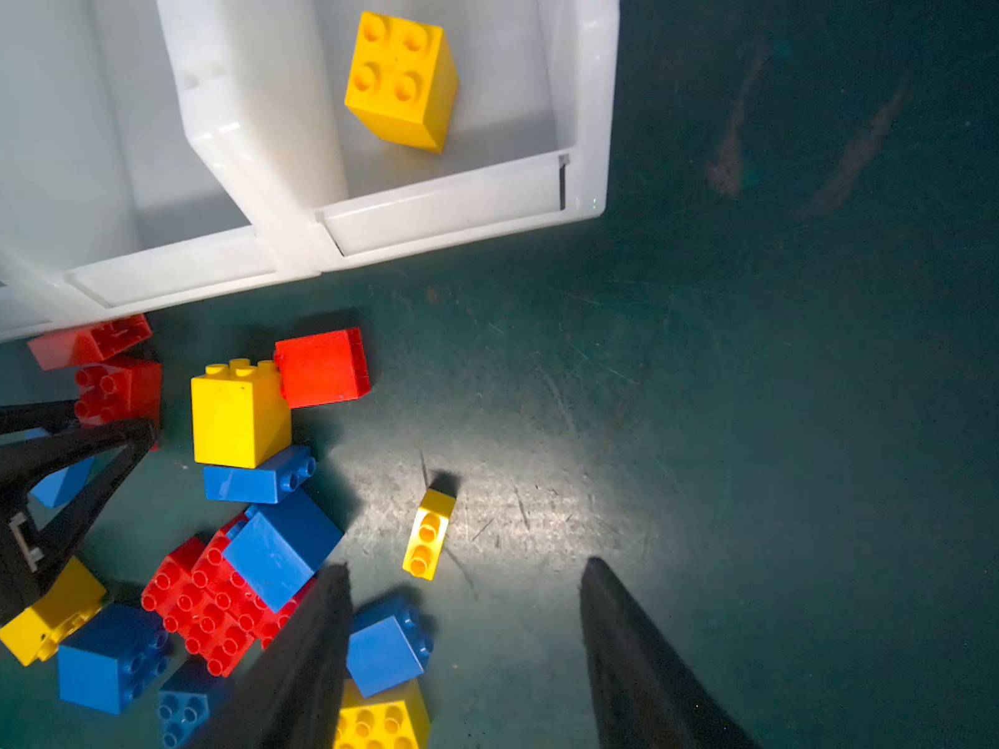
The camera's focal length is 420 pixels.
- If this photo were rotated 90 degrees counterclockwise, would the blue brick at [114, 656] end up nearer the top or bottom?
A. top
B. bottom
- B
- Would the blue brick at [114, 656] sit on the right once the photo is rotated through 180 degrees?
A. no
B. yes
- B
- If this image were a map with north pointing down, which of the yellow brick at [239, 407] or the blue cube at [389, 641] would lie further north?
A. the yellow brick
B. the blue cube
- B
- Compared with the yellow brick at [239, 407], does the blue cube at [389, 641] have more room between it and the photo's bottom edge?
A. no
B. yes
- A
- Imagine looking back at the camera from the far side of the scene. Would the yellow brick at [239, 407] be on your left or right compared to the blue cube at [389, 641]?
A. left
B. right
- B
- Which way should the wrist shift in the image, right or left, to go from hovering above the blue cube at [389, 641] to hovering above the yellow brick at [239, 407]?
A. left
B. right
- A
